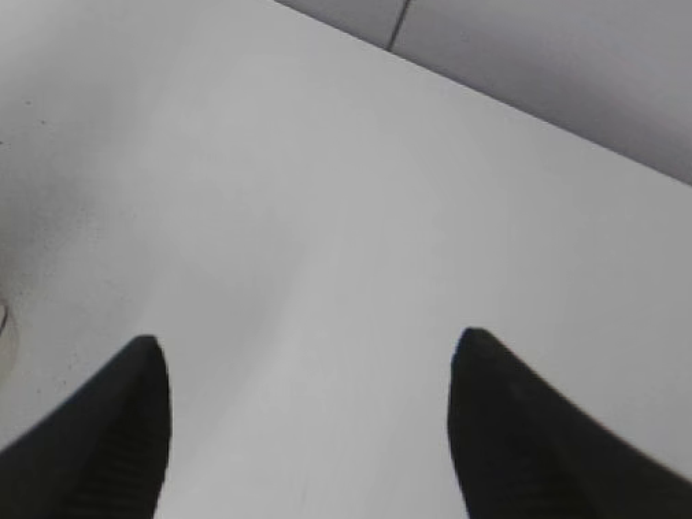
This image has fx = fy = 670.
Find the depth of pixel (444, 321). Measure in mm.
457
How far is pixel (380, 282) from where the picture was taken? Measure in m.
0.459
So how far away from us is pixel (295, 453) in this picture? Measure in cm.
40.2
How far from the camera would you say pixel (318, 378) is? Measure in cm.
42.3
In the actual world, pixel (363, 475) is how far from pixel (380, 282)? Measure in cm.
12.6
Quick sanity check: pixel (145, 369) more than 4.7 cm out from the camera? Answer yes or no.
Yes
